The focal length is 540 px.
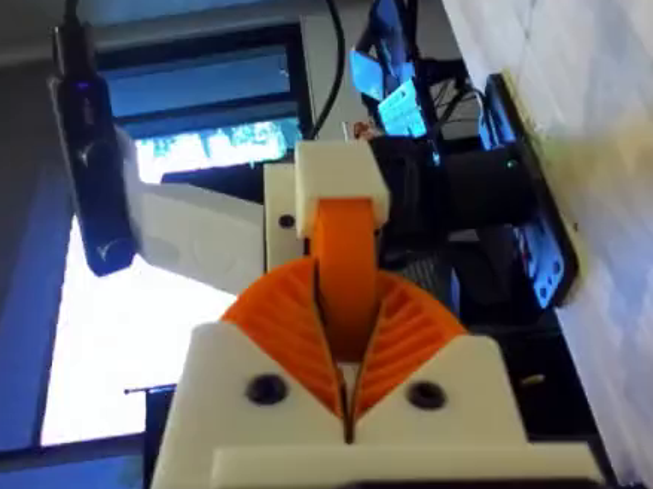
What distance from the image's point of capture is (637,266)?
29.7 cm

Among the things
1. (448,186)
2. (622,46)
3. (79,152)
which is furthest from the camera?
(448,186)

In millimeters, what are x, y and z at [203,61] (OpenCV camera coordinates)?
(-607, -903, 2685)

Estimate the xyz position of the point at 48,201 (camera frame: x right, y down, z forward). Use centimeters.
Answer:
(-123.6, -19.3, 244.3)

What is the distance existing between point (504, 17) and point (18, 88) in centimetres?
289.0

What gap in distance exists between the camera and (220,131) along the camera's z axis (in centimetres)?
271.8

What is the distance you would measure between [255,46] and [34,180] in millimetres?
1194

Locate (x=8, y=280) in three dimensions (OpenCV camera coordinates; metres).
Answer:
(-1.319, 0.148, 2.285)

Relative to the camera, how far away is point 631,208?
11.57 inches

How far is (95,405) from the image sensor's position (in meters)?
2.008

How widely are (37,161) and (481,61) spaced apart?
8.231ft

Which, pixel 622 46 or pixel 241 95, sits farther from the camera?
pixel 241 95

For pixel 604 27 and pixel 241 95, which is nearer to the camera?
pixel 604 27

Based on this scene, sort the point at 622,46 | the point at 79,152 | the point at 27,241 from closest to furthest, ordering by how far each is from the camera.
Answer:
the point at 622,46 < the point at 79,152 < the point at 27,241

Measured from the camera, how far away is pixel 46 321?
2192 millimetres

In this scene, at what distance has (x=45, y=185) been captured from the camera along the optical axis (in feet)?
8.135

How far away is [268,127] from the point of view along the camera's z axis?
268.5 centimetres

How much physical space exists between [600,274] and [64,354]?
2161 millimetres

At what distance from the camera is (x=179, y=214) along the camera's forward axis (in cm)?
31.8

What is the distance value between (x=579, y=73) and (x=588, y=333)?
0.174 meters

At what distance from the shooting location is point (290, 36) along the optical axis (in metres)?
2.585

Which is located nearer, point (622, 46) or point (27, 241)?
point (622, 46)

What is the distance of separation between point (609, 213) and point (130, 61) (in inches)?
109.64
